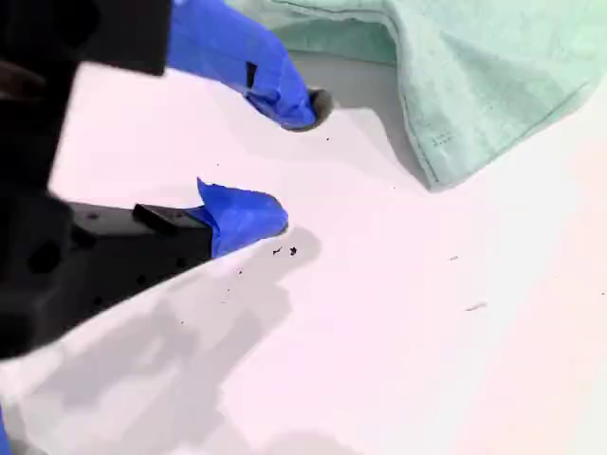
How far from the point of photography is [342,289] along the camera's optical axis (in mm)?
175

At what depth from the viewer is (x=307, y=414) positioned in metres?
0.161

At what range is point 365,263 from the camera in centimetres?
17.7

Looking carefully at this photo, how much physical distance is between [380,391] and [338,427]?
0.86 inches

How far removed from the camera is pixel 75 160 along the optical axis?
21.0 centimetres

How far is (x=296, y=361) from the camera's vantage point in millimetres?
168

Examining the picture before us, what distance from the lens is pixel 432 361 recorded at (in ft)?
0.536

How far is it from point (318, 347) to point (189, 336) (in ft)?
0.181

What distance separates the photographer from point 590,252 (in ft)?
0.559

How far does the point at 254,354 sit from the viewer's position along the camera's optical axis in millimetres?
171

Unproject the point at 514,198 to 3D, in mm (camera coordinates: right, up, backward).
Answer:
(83, 10, -181)

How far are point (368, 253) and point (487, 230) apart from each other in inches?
2.06

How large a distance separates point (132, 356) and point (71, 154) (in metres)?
0.116

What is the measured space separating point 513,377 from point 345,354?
64 millimetres

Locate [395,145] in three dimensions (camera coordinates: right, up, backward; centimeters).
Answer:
(3.4, 3.9, -19.6)

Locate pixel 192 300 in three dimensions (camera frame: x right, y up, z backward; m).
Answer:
(-0.058, -0.039, -0.179)

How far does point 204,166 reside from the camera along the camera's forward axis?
0.203 meters

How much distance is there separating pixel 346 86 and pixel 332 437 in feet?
0.575
